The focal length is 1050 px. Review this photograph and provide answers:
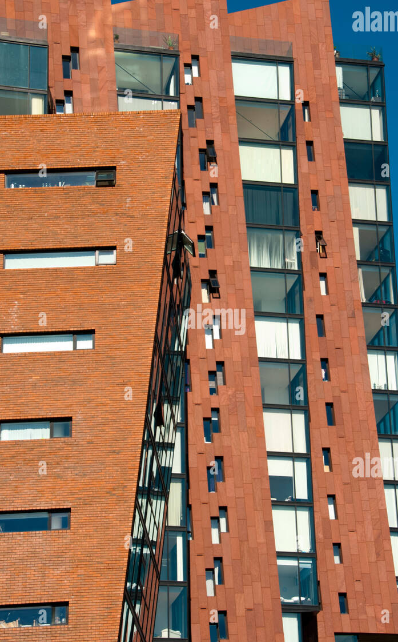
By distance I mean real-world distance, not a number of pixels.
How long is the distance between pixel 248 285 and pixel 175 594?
14.2 meters

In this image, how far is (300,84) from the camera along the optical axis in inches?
2064

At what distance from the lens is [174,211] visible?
34.4 meters

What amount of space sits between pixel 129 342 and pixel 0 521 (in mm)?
6139

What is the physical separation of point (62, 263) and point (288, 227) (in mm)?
20941

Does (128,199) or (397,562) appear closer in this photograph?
(128,199)

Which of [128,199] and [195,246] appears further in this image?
[195,246]

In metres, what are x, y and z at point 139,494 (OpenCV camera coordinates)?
(-1.67, 4.83, 29.09)

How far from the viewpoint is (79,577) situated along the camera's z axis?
86.9 feet

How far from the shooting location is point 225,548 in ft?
143

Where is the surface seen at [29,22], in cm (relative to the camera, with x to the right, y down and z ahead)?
(-760, -1342, 4756)

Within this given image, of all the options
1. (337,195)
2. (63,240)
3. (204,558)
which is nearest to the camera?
(63,240)

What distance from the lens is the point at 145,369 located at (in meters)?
29.5

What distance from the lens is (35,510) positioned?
27581 millimetres

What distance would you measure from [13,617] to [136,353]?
313 inches

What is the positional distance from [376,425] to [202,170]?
47.7 feet

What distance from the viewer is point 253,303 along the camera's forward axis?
4934 centimetres

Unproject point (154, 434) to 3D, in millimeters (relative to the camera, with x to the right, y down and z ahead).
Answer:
(-1357, 3460, 31840)

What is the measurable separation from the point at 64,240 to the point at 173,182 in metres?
4.05

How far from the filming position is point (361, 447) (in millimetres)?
47268

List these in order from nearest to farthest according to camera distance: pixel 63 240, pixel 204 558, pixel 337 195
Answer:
pixel 63 240 → pixel 204 558 → pixel 337 195

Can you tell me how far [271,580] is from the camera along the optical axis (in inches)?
1704

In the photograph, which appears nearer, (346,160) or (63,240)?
(63,240)
